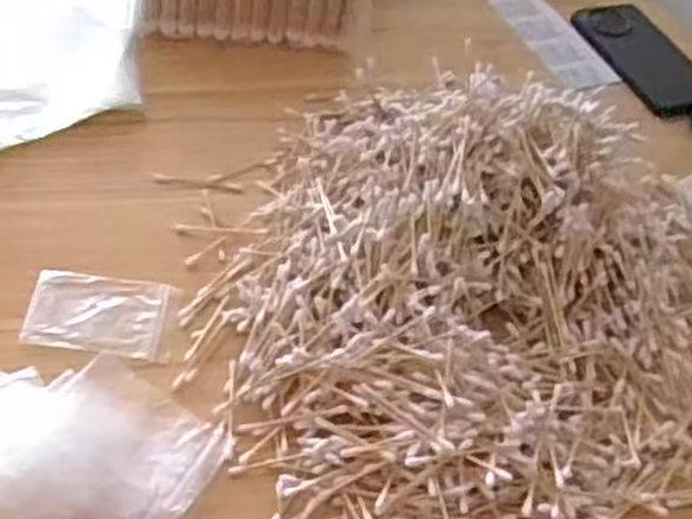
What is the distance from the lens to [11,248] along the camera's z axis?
593 mm

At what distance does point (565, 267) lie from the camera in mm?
597

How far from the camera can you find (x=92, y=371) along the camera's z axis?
521mm

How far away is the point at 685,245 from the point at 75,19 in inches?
20.58

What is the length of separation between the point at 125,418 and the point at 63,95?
0.998 ft

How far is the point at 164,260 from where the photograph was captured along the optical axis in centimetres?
61.0

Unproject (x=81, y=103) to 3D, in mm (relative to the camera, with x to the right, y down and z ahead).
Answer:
(-207, -122, 679)

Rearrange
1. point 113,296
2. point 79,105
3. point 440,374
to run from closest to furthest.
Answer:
1. point 440,374
2. point 113,296
3. point 79,105

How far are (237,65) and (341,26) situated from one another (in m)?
0.096

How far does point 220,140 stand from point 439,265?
0.732ft

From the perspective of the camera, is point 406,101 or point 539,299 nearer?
point 539,299

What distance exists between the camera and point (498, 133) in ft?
2.043

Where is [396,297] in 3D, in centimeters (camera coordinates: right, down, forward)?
(3.2, 2.5, 56.9)

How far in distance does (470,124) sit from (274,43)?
0.247 meters

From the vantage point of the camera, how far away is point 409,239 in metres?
0.580

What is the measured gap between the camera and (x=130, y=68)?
0.707m

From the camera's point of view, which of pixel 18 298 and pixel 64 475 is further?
pixel 18 298

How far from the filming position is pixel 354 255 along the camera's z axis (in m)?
0.570

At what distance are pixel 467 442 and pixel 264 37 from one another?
436 millimetres

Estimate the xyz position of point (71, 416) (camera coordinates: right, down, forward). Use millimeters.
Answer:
(-159, 91, 492)

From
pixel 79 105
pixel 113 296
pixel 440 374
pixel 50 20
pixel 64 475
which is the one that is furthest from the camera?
pixel 50 20

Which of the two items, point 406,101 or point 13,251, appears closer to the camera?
point 13,251

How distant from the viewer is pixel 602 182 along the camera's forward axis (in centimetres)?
62.3
